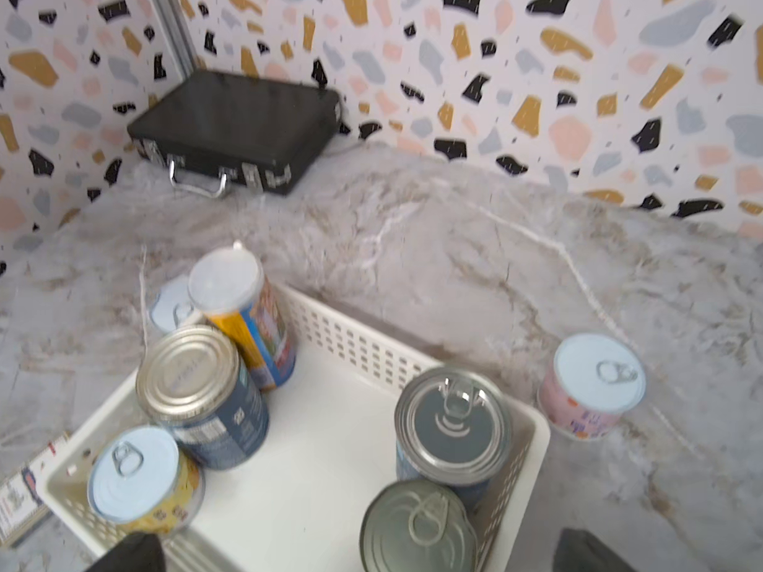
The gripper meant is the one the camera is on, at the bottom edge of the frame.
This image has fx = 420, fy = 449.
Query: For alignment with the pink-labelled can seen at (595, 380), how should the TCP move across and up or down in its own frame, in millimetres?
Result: 203 mm to the right, 125 mm down
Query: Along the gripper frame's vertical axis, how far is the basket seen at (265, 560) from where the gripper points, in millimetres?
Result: 250 mm down
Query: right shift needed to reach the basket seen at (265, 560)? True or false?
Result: False
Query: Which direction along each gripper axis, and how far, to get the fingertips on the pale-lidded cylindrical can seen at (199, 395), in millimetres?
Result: 131 mm to the left, 113 mm down, 206 mm forward
